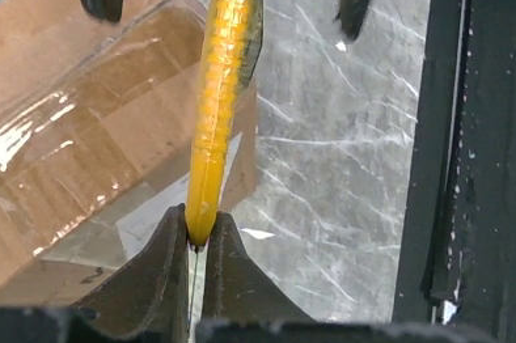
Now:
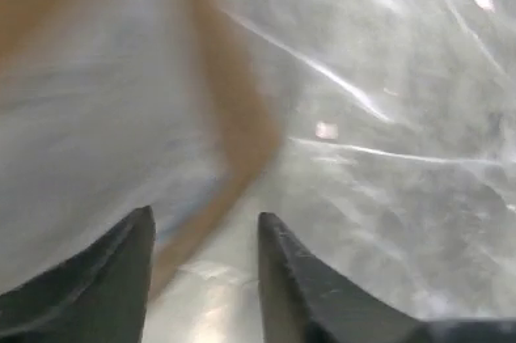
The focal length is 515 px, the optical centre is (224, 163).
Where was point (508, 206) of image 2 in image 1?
[361, 166]
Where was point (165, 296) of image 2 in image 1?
hidden
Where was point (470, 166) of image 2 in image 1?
[339, 145]
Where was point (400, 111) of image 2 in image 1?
[298, 115]
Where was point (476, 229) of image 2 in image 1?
[344, 181]
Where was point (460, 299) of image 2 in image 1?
[338, 221]
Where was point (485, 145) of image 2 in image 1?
[347, 133]
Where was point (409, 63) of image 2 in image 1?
[301, 85]
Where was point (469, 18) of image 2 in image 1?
[334, 57]
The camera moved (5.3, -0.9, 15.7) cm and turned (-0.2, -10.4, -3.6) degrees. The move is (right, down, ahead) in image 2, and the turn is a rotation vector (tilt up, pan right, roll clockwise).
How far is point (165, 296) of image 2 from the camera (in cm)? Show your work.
In image 1: hidden, so can't triangulate
Estimated depth ≈ 26.2 cm
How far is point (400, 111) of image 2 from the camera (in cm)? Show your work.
In image 1: (298, 115)
Lens distortion: small
Without the rotation = (298, 115) rotated by (0.2, 10.4, 3.6) degrees = (400, 119)
Parallax in y = 119 - 111 = 8 px, too small to triangulate
Estimated depth ≈ 26.1 cm
